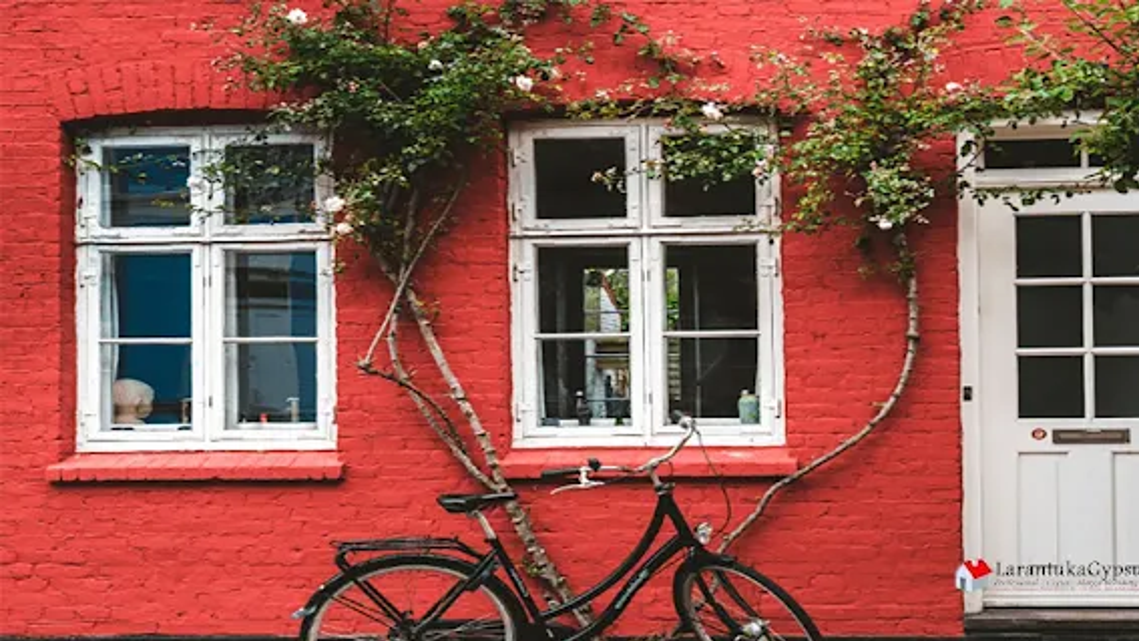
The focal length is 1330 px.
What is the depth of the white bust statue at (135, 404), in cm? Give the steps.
Endpoints: (132, 378), (132, 425)
True size: about 25.0 cm
Size in the image = 425 - 378 = 47 px
Distance from the camera = focal length * true size / size in the image = 1330 * 25.0 / 47 = 707.4 cm
